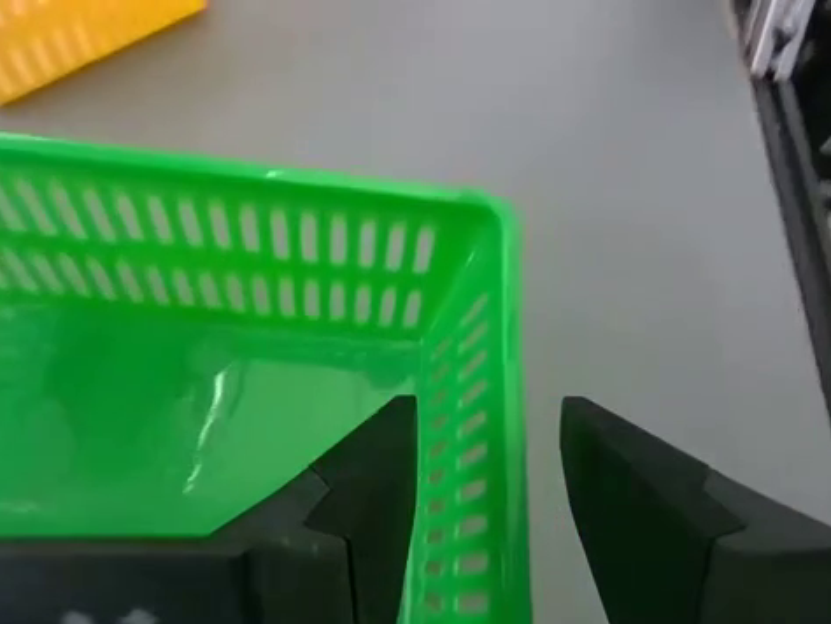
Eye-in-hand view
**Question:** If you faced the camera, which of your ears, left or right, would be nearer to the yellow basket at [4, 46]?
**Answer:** right

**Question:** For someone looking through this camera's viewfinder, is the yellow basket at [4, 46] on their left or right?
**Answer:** left

